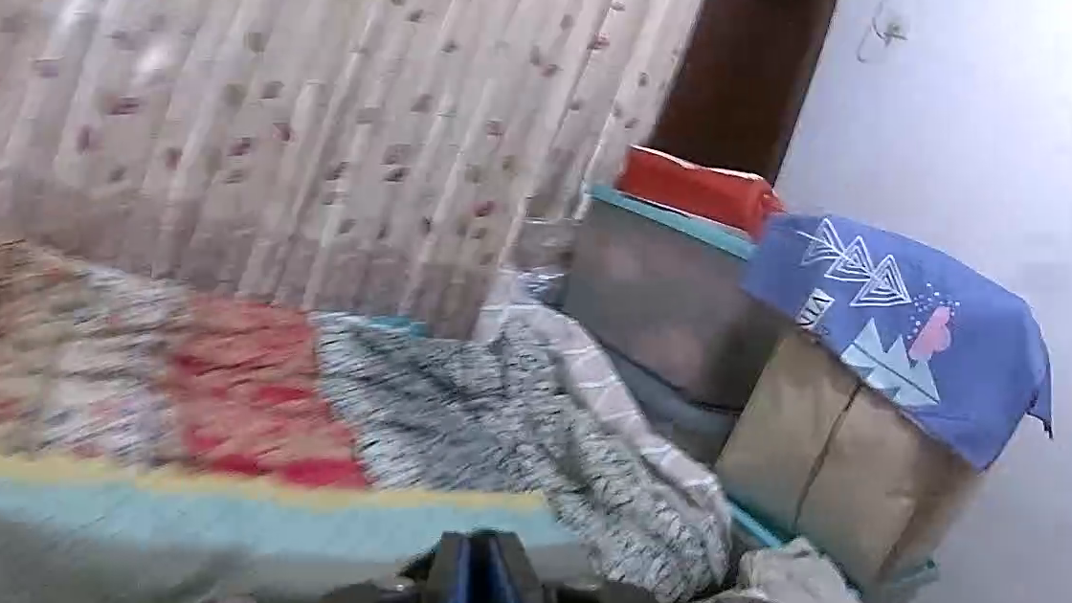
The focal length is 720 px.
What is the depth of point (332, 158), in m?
1.24
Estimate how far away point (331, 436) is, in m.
0.91
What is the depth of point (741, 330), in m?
1.13
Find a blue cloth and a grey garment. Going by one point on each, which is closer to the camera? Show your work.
Blue cloth: pixel (931, 333), depth ~ 82.3 cm
Grey garment: pixel (453, 414), depth ~ 110.9 cm
Depths: 82.3 < 110.9
Closer to the camera: blue cloth
